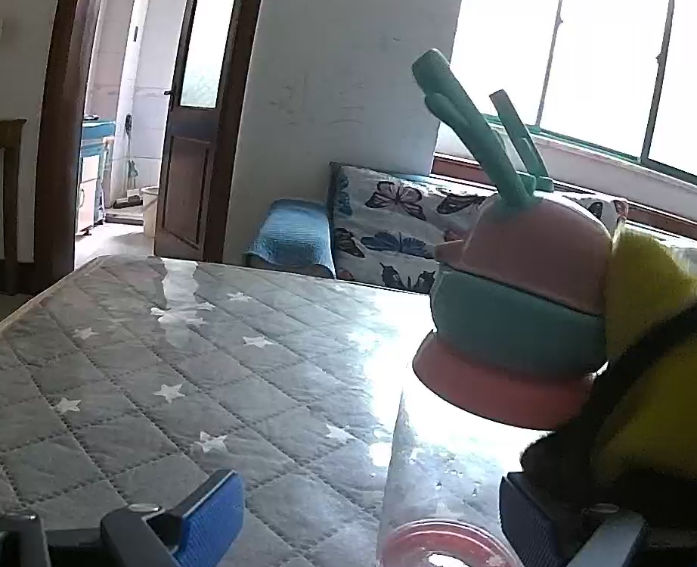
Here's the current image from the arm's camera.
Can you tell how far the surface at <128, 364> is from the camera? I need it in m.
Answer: Around 0.457 metres.
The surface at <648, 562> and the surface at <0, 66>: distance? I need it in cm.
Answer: Around 292.3 centimetres.
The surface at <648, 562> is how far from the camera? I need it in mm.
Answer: Around 80 millimetres.
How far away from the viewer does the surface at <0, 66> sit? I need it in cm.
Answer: Around 217.2 centimetres.
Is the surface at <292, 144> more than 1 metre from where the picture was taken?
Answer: Yes.
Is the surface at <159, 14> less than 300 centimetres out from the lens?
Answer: No.
